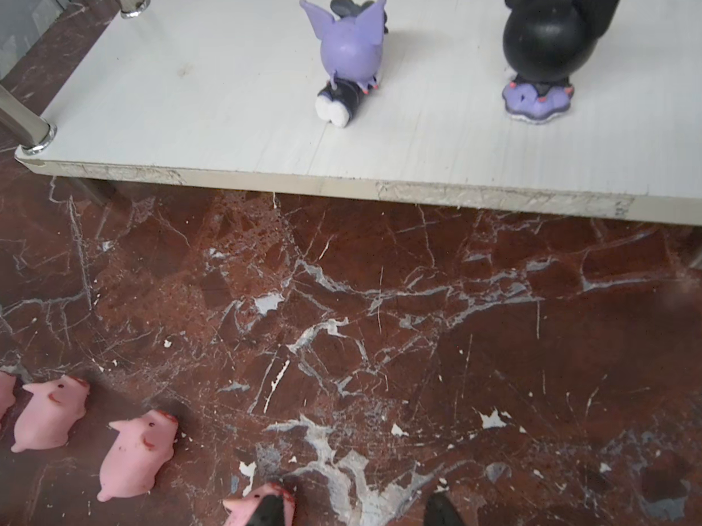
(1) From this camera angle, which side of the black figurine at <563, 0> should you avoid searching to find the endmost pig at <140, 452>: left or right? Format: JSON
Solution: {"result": "right"}
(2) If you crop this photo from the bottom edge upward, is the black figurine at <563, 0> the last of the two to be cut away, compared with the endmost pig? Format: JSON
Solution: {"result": "yes"}
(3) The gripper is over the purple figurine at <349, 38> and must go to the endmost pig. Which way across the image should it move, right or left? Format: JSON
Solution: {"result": "left"}
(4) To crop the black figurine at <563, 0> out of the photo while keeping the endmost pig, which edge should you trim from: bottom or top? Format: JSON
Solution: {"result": "top"}
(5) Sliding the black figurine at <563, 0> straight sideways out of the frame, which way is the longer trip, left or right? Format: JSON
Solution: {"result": "left"}
